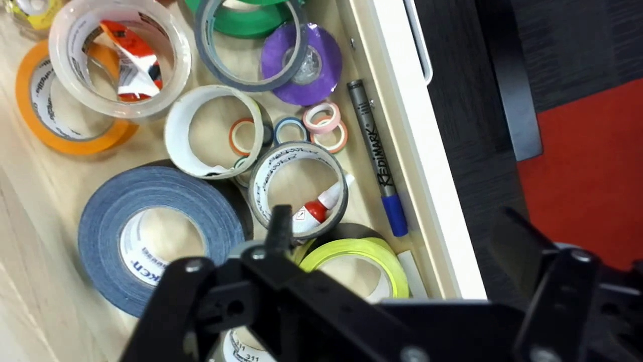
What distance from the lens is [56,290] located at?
0.261 meters

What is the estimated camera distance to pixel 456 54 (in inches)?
40.80

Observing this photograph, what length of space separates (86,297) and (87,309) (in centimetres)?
1.2

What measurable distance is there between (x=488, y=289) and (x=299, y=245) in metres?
1.018

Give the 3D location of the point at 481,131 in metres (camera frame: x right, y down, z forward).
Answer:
(0.459, -0.149, 1.078)

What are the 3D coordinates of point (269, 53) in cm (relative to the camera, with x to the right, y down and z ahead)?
(-4.8, -11.3, 32.2)

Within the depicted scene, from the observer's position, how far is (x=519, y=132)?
39.47 inches

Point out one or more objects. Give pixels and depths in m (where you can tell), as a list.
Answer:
- grey marker [374,146]
- blue-grey roll [108,236]: 0.326 m
- yellow roll [364,246]: 0.335 m
- purple roll [324,60]: 0.325 m

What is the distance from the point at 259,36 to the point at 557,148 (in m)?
1.059

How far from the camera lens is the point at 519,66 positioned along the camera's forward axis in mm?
966

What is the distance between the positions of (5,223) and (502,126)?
1122 mm

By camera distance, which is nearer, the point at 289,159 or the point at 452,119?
the point at 289,159

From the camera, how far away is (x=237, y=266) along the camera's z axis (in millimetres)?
115

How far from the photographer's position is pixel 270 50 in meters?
0.321

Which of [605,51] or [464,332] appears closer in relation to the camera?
[464,332]

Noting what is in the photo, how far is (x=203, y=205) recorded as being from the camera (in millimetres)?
324

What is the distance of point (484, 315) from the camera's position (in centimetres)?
9.2
